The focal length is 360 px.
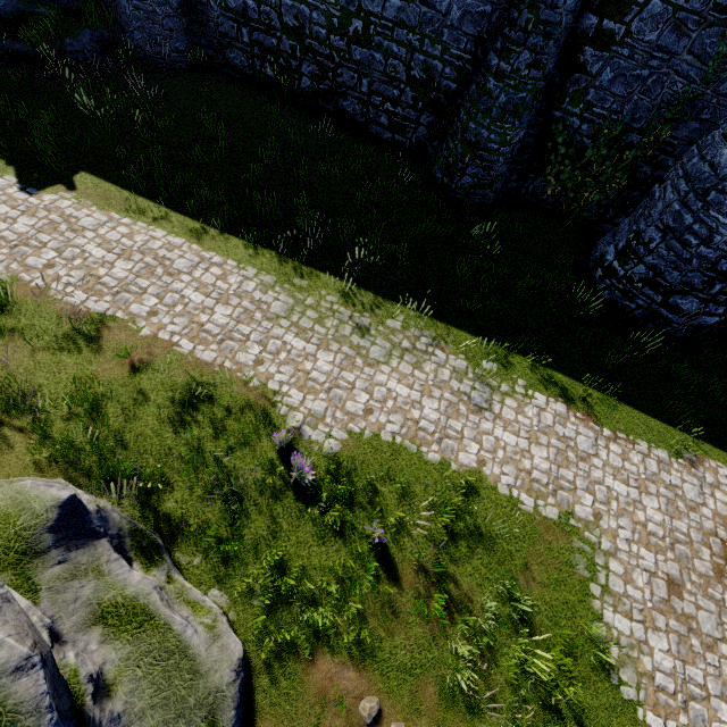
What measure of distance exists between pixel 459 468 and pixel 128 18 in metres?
19.1

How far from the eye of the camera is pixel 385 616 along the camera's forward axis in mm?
6328

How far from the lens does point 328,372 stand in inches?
340

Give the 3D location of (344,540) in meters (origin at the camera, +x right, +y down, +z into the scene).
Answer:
(-0.35, 3.31, 6.81)

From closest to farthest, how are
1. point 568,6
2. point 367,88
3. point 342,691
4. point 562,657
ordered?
point 342,691 → point 562,657 → point 568,6 → point 367,88

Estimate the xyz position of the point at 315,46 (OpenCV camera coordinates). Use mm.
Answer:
(-1766, -11614, 13297)

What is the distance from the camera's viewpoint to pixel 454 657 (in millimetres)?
6223

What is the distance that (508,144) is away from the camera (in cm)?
1212

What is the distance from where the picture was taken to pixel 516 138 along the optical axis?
1205cm

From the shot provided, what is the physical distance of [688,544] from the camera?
8.09 metres

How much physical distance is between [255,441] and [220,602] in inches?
109

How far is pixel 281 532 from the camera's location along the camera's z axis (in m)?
6.68

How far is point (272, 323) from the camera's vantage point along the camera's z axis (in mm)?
9047

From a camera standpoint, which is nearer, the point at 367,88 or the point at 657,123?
the point at 657,123

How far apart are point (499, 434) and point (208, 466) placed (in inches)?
253

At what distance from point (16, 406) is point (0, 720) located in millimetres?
5605

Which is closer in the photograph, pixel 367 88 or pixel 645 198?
pixel 645 198

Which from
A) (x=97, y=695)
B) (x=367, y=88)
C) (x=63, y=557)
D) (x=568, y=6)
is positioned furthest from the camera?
(x=367, y=88)

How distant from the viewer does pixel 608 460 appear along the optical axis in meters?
8.80

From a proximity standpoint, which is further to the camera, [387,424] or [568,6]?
[568,6]

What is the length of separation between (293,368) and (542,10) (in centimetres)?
1185

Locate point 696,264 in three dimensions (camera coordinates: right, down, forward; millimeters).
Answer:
(9408, -2805, 10258)

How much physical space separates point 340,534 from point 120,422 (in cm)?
472
